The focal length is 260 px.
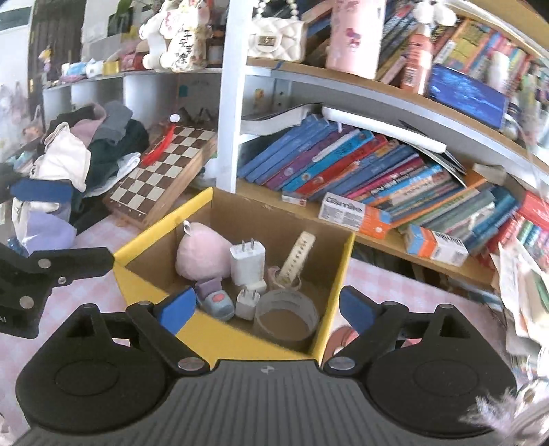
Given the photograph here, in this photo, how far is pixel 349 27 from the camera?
0.286 meters

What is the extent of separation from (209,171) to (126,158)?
0.704ft

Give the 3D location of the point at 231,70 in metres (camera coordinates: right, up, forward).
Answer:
(-0.063, 0.287, 0.400)

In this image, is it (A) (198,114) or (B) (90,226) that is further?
(A) (198,114)

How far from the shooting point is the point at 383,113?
0.541 m

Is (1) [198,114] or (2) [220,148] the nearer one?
(2) [220,148]

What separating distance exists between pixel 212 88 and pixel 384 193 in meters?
0.622

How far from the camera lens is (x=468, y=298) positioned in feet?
1.404

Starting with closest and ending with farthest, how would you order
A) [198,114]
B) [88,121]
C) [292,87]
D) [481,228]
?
1. [481,228]
2. [88,121]
3. [292,87]
4. [198,114]

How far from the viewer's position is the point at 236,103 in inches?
17.00

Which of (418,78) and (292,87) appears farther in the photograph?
(292,87)

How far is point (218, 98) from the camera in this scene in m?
0.746

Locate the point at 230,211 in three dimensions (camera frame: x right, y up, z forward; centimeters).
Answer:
(-5.8, 2.7, 40.9)

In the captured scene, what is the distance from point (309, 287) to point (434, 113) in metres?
0.417

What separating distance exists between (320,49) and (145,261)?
466mm

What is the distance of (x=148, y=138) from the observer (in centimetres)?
62.6

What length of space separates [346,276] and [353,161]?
0.225 metres

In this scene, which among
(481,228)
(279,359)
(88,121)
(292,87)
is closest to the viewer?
(279,359)

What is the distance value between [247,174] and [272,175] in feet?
0.217

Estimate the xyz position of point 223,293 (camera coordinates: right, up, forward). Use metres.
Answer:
(-0.056, -0.085, 0.325)

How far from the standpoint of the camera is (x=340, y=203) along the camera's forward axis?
1.622 ft

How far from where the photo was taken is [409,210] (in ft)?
1.560

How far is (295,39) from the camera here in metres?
0.349
